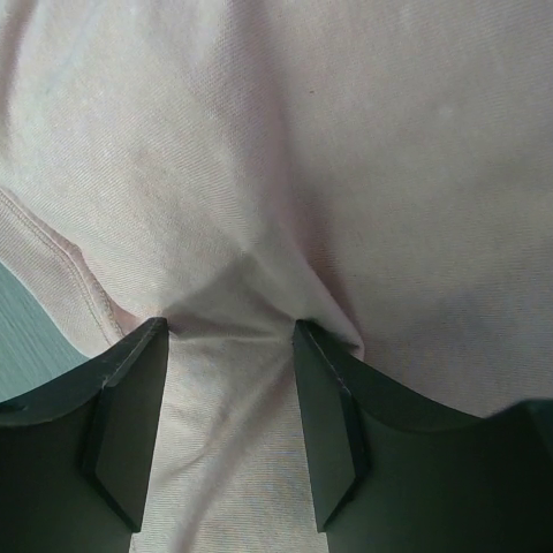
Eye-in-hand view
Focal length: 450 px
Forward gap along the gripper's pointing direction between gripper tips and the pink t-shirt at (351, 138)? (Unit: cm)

around 3.0 cm

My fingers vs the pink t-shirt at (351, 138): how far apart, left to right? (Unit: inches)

1.4 in to the right

